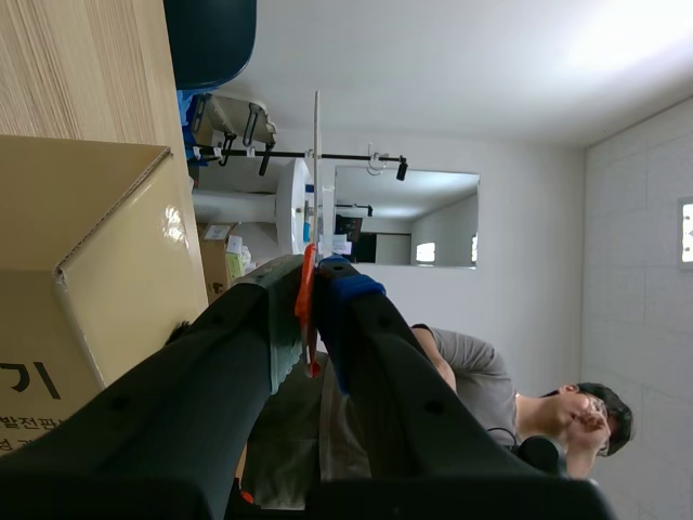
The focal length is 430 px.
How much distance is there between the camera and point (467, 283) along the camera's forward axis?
249.4 cm

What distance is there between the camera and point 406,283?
8.251ft

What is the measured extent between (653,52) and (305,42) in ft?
4.195

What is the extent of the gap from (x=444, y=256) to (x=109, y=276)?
271.4 cm

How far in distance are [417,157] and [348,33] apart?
3.515 ft

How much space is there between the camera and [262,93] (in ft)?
6.740

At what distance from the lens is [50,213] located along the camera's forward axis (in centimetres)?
14.5

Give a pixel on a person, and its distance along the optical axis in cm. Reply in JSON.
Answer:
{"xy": [487, 395], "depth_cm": 100.7}

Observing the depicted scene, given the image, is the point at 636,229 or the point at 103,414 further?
the point at 636,229

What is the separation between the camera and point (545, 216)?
8.125 ft

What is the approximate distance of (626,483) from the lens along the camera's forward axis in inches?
80.62

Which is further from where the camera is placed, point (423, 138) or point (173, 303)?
point (423, 138)

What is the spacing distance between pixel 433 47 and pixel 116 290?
5.559ft

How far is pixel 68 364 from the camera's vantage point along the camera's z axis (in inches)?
5.72

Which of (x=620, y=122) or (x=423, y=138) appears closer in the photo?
(x=620, y=122)

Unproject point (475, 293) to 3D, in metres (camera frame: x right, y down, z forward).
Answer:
(0.721, 0.210, 2.490)

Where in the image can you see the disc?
[316,152]

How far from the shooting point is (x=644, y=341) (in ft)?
6.466

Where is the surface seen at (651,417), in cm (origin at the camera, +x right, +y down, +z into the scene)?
(136.9, 73.7, 191.7)
